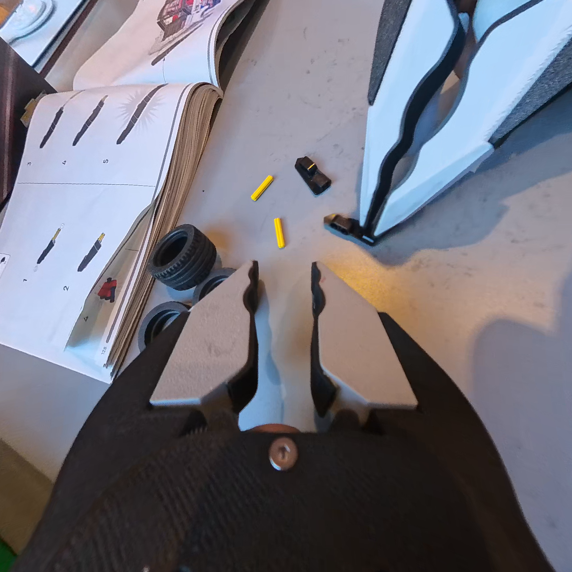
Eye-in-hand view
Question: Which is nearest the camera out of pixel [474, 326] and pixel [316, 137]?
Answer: I'd say pixel [474, 326].

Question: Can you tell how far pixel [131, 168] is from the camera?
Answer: Roughly 19.5 cm.

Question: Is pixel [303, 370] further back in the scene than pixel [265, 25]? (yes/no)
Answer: no

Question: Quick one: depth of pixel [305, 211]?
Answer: Its depth is about 17.9 cm.

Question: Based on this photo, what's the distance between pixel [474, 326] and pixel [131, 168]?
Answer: Best guess: 26.6 cm.

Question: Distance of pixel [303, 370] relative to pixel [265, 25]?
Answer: Straight line: 34.2 cm.

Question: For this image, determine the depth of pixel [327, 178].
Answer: Approximately 17.5 cm.

